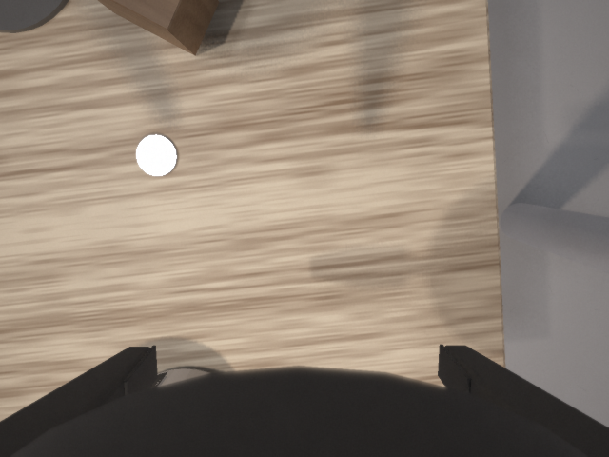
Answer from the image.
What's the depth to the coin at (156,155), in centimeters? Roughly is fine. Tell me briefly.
23 centimetres.
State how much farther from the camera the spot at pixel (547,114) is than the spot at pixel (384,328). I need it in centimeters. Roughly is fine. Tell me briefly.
Something like 68 centimetres.
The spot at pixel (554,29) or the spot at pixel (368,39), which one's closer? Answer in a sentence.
That's the spot at pixel (368,39).
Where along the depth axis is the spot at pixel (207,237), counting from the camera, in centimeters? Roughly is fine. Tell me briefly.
Roughly 23 centimetres from the viewpoint.
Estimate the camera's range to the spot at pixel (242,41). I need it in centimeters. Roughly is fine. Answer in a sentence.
It's 22 centimetres away.
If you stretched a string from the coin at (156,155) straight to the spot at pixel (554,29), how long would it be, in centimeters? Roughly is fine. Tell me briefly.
Around 102 centimetres.
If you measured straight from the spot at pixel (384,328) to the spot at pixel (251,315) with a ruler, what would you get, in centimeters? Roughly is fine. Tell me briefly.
Best guess: 8 centimetres.
